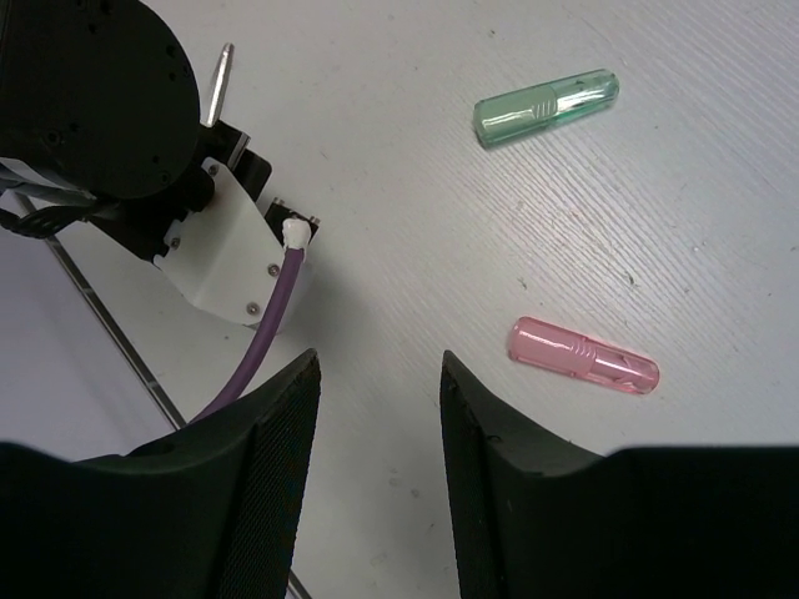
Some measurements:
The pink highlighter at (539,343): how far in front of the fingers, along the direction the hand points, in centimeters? 8.5cm
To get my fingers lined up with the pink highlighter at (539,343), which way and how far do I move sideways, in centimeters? Right 8.9cm
